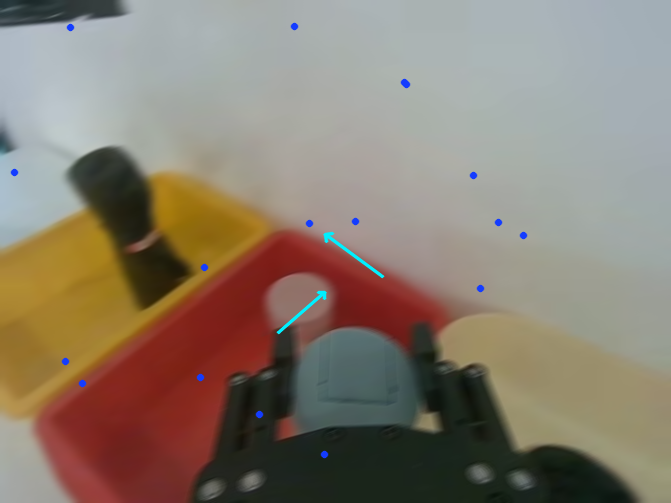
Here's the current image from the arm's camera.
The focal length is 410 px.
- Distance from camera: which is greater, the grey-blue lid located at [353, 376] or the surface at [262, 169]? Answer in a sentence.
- The surface at [262, 169] is further.
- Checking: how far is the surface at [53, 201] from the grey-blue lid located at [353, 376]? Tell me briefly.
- Roughly 0.556 m in a straight line.
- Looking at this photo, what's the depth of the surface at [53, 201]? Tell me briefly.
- 0.540 m, roughly.
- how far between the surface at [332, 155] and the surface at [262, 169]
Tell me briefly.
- Straight line: 0.090 m.
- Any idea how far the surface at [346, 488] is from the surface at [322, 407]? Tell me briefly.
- Around 0.049 m.
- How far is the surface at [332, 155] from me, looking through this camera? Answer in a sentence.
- It's roughly 0.335 m from the lens.
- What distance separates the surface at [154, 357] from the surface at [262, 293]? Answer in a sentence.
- The distance is about 0.113 m.
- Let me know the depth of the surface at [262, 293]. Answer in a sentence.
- The depth is 0.395 m.
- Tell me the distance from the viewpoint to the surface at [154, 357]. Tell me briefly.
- About 0.315 m from the camera.
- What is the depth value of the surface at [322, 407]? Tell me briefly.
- Depth: 0.144 m.
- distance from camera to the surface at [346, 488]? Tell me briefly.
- Depth: 0.096 m.
